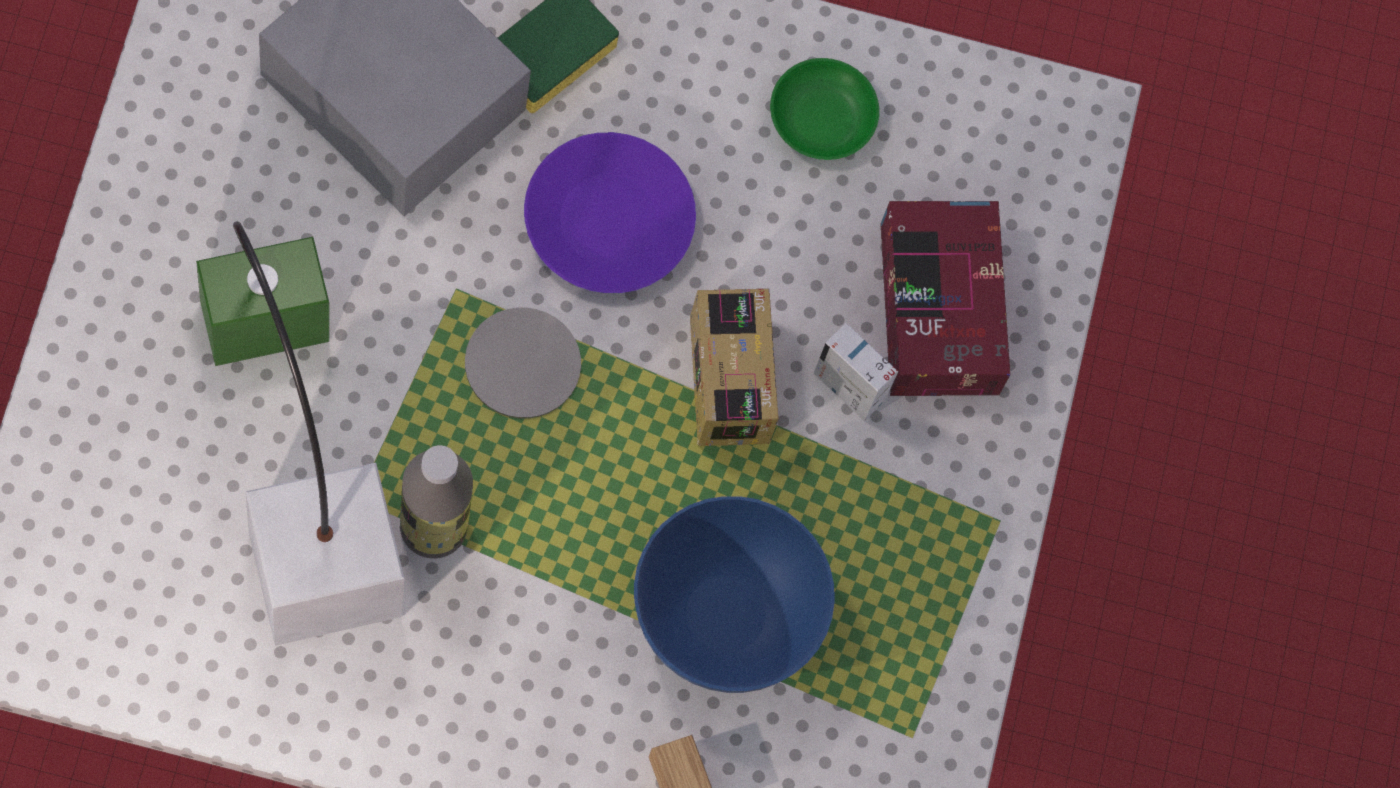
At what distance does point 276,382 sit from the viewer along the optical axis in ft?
10.68

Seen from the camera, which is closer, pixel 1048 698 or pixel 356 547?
pixel 356 547

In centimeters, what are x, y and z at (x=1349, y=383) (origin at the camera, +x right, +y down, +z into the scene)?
(75.3, -1.2, 422.5)

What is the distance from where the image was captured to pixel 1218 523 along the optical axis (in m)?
4.16

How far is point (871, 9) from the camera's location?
14.158ft

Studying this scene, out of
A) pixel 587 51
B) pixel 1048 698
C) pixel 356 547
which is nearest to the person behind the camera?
pixel 356 547

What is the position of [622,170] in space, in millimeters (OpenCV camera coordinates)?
(-71, -205, 3343)

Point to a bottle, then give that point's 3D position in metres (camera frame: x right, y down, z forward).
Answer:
(435, 502), at (-0.223, 0.092, 3.079)

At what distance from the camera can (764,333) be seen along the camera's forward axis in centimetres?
323.4

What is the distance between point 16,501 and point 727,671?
641 millimetres

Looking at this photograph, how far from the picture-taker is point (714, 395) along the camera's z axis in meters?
3.21

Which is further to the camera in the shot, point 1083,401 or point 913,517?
point 1083,401

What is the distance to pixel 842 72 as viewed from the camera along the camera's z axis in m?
3.38

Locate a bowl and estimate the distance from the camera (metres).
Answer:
[824, 108], 3.385 metres

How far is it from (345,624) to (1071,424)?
1256 millimetres

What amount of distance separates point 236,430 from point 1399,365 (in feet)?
5.19

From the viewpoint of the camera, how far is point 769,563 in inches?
127.11

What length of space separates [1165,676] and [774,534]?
1.01m

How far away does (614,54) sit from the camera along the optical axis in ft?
11.11
